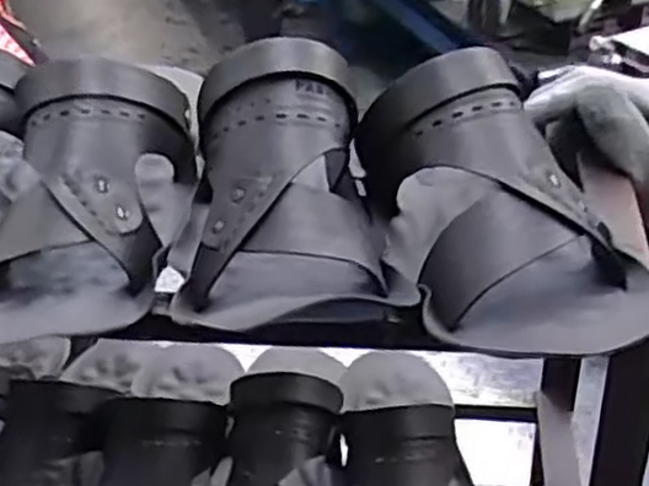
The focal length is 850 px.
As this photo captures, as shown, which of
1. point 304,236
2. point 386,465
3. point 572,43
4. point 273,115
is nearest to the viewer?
point 304,236

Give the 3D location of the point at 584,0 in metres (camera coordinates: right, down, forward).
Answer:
(0.635, -0.594, 2.096)

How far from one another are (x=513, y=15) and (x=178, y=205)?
5.918 ft

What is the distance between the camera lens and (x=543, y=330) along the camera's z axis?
0.35 m

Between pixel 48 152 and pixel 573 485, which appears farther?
pixel 573 485

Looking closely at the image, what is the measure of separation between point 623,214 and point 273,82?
0.662 ft

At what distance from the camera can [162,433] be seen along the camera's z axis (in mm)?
612

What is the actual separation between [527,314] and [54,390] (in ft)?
1.31

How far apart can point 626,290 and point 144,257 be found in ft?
0.77

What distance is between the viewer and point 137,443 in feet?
1.96

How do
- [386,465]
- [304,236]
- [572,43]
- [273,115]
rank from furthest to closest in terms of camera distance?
[572,43], [386,465], [273,115], [304,236]

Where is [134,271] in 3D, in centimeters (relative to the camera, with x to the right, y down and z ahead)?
(-9.6, 1.5, 42.8)

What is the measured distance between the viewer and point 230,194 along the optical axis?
0.42 metres

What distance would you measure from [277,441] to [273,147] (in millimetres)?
268

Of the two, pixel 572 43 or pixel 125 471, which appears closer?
pixel 125 471

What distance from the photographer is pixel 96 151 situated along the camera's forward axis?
0.44m

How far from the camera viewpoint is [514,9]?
2113 millimetres

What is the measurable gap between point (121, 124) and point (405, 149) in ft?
0.51

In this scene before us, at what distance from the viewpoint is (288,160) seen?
418 mm

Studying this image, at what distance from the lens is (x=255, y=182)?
411 mm

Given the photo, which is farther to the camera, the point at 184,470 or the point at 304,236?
the point at 184,470

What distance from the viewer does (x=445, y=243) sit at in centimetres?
40.3

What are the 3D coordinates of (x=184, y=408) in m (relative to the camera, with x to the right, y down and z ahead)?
(-0.103, 0.123, 0.628)
